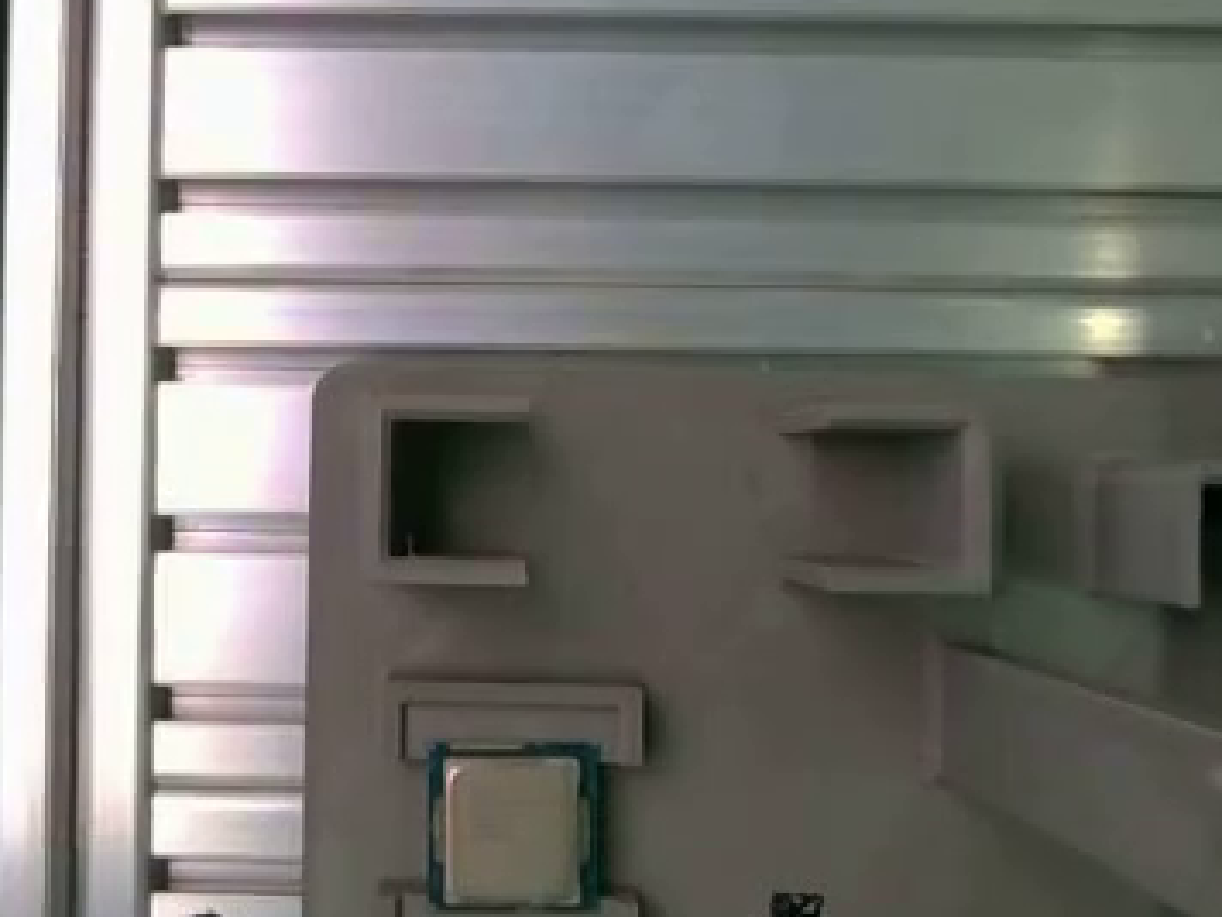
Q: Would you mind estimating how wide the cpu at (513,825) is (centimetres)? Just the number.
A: 3.9
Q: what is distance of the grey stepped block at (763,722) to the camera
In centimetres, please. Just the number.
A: 31.2
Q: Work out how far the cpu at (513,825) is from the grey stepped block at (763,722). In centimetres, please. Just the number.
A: 6.3
